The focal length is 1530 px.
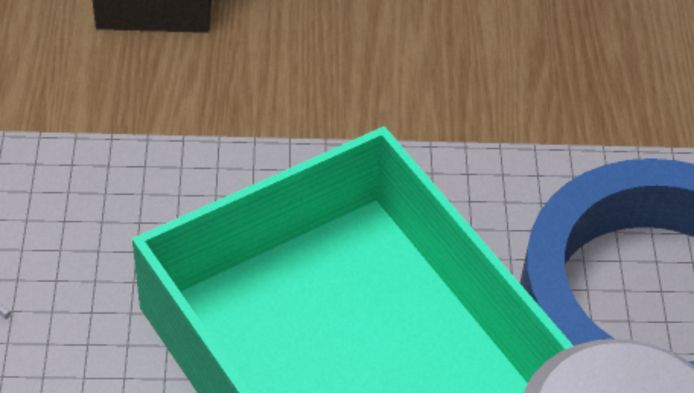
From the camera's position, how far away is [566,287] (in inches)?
20.27

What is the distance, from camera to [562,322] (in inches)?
19.89

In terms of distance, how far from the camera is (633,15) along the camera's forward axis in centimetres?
179.4

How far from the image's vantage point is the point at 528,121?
1678mm

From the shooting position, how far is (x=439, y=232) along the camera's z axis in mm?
527

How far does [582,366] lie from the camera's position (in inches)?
14.24

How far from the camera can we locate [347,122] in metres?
1.665

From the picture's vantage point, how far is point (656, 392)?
358 millimetres

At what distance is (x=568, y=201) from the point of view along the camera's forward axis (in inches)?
21.23
